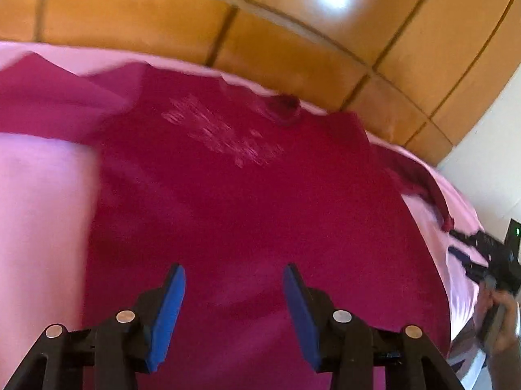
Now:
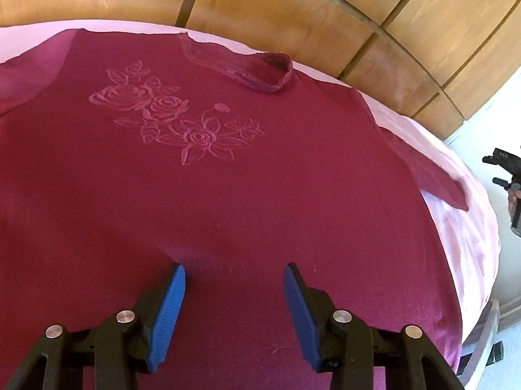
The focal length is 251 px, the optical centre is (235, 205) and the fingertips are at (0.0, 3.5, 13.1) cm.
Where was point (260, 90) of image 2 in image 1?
[278, 123]
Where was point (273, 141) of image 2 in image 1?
[287, 163]
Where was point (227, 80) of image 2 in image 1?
[253, 114]
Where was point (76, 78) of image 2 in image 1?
[149, 101]
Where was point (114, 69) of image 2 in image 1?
[175, 98]
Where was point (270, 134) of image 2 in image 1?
[285, 157]
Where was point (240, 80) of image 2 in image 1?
[263, 115]
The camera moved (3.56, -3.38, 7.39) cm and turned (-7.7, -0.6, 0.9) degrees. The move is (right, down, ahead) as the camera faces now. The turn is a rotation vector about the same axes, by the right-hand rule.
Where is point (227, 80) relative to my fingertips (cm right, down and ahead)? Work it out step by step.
In image 1: (253, 114)
Lens distortion: too large to triangulate
Depth ≈ 20.5 cm
Right of the camera ≈ -0.8 cm
Down from the camera ≈ -11.3 cm
From the fingertips = (right, down, depth) - fingertips = (-0.8, -11.3, 20.5) - (0.0, 3.5, 13.1) = (-0.8, -14.8, 7.4) cm
Between the fingers? no
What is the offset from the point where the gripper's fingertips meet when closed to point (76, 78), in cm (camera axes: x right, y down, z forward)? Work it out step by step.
In image 1: (149, 101)
Lens distortion: too large to triangulate
Depth ≈ 14.6 cm
Right of the camera ≈ -12.3 cm
Down from the camera ≈ -9.9 cm
From the fingertips = (right, down, depth) - fingertips = (-12.3, -9.9, 14.6) - (0.0, 3.5, 13.1) = (-12.3, -13.4, 1.5) cm
Between the fingers? no
